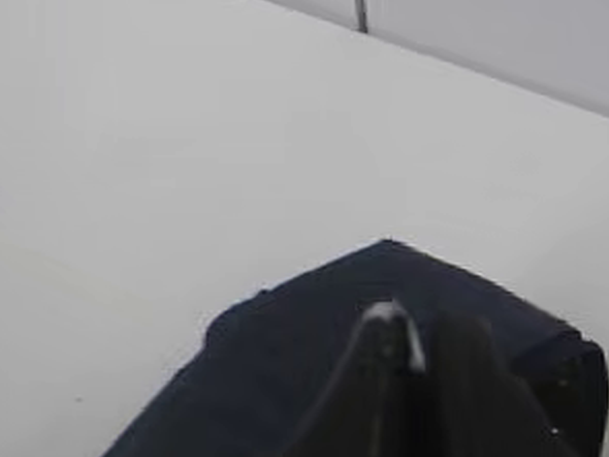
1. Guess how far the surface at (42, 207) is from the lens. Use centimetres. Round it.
49 centimetres.
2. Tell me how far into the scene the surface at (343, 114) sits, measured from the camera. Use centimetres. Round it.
49 centimetres.
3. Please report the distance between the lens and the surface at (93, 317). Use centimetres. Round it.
44 centimetres.
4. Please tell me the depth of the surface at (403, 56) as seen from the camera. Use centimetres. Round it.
51 centimetres.
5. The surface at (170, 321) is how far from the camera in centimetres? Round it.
43 centimetres.
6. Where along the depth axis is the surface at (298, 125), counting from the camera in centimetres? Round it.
49 centimetres.
